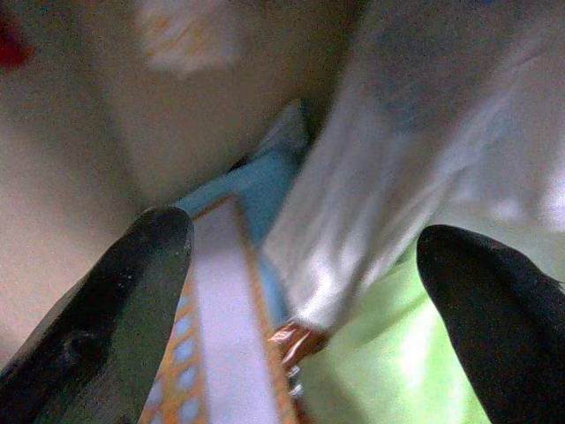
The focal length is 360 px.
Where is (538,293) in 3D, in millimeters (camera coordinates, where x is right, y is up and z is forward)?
(46, -15, 64)

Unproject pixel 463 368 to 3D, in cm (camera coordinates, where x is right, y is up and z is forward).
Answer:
(4.3, -3.7, 8.5)

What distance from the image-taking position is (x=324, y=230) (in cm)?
51.9

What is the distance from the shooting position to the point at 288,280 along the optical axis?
50.6cm

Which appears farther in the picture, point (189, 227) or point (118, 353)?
point (189, 227)

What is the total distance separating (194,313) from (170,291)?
0.482 meters

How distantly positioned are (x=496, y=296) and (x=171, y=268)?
7.0 centimetres

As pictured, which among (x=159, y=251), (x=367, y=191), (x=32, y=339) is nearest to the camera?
(x=32, y=339)

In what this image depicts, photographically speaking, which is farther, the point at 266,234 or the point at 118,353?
the point at 266,234

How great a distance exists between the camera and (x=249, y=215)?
59.5cm

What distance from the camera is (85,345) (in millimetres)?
55

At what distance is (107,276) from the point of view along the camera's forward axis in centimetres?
6.6

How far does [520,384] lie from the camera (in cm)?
6.5

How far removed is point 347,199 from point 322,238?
0.218 ft

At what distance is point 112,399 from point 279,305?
44.9 centimetres

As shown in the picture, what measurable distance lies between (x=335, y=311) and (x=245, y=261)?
15.6 centimetres

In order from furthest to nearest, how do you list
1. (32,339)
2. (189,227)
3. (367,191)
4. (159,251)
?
(367,191), (189,227), (159,251), (32,339)

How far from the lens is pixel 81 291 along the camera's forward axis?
63 millimetres

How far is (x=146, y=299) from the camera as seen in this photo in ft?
0.231

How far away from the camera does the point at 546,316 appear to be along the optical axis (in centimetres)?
6.0

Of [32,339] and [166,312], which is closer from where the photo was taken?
[32,339]

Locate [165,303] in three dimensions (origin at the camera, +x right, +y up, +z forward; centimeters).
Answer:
(-2.7, -2.1, 8.3)
